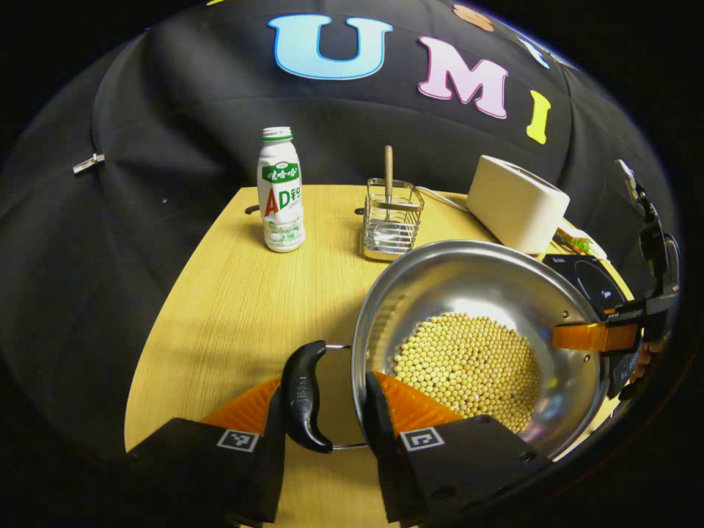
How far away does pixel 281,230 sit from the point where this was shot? 30.8 cm
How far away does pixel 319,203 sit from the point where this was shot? 48.3 cm
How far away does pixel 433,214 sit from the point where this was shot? 49.9 cm
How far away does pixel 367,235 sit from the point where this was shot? 33.2 cm
